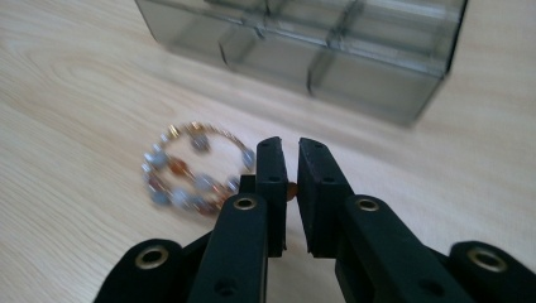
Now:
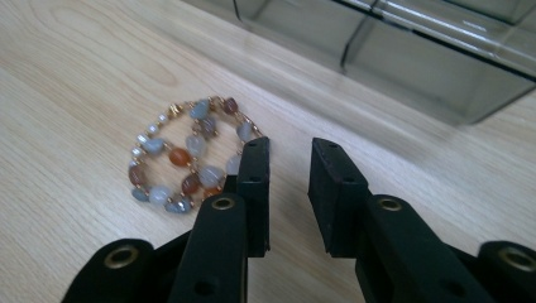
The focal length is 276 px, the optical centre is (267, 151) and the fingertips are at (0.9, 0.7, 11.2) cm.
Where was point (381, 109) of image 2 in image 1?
[344, 119]
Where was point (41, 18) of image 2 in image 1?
[59, 74]
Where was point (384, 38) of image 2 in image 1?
[341, 66]
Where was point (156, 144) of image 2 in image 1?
[160, 159]
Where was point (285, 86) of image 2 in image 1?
[264, 111]
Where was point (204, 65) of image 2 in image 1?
[197, 100]
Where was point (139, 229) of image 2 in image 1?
[147, 235]
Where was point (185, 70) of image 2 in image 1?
[182, 104]
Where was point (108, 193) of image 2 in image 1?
[114, 206]
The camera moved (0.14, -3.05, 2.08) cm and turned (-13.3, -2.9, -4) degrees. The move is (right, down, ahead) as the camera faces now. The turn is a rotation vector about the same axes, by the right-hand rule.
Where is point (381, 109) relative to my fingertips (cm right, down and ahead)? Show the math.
Same point in image 1: (344, 119)
Lens distortion: small
Corrected for the turn = (344, 119) rotated by (13.3, 2.9, 4) degrees = (369, 56)
Parallax in y = 56 − 109 = -53 px
Pixels from centre = 56 − 151 = -95 px
Depth = (focal length × move down − pixels from centre × move ahead) / parallax = (276 × (-3.05) − (-95) × 2.08) / (-53) = (-841.8 − (-197.6)) / (-53) = -644.2 / (-53) = 12.2 cm
Right of the camera = (x − centre x) × depth / focal length = (381 − 267) × 12.2 / 276 = 5.0 cm
Down from the camera = (y − centre y) × depth / focal length = (109 − 151) × 12.2 / 276 = -1.9 cm
From the fingertips = (right, down, depth) − fingertips = (5.0, -1.9, 12.2) − (0.9, 0.7, 11.2) = (4.1, -2.6, 1.0) cm
Between the fingers? no
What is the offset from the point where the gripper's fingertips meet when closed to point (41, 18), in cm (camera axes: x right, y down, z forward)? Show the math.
Same point in image 1: (59, 74)
Lens distortion: small
Corrected for the turn = (59, 74) rotated by (13.3, 2.9, 4) degrees = (69, -12)
Parallax in y = -12 − 18 = -30 px
Pixels from centre = -12 − 151 = -163 px
Depth = (focal length × move down − pixels from centre × move ahead) / parallax = (276 × (-3.05) − (-163) × 2.08) / (-30) = (-841.8 − (-339.04)) / (-30) = -502.76 / (-30) = 16.8 cm
Right of the camera ≈ -13.9 cm
Down from the camera ≈ -8.2 cm
From the fingertips = (right, down, depth) − fingertips = (-13.9, -8.2, 16.8) − (0.9, 0.7, 11.2) = (-14.8, -8.9, 5.6) cm
Between the fingers? no
